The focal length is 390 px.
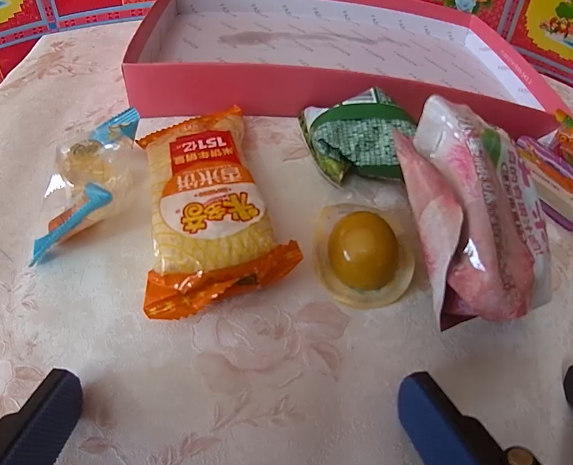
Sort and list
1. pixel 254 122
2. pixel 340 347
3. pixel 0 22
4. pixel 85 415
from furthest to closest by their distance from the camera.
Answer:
pixel 0 22 > pixel 254 122 > pixel 340 347 > pixel 85 415

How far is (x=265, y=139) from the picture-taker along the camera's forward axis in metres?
0.185

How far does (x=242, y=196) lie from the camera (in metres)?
0.130

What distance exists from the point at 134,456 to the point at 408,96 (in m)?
0.200

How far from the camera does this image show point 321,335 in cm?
12.4

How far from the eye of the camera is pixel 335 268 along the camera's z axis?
0.446ft

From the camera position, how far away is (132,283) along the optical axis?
128 mm

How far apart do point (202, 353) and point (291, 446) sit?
4.1 cm

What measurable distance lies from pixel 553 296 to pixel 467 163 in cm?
9.6

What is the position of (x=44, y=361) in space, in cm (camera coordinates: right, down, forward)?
(-8.1, 4.3, 10.4)

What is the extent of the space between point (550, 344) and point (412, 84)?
0.139m

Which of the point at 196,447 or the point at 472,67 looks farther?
the point at 472,67

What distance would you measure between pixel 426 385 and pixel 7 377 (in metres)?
0.134

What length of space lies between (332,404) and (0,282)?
0.132 metres

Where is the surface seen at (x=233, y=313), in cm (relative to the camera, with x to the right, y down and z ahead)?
(-1.7, 2.7, 12.5)

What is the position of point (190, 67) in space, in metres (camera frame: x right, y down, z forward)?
(-0.044, -0.080, 0.168)

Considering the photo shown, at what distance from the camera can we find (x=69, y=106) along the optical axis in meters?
0.196

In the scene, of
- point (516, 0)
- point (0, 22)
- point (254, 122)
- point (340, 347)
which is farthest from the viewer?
point (516, 0)

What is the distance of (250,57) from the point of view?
0.237 metres

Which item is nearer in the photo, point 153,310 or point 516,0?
point 153,310

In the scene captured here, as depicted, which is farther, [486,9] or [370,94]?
[486,9]

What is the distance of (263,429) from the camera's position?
0.335ft

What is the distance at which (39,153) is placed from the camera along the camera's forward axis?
0.547 feet
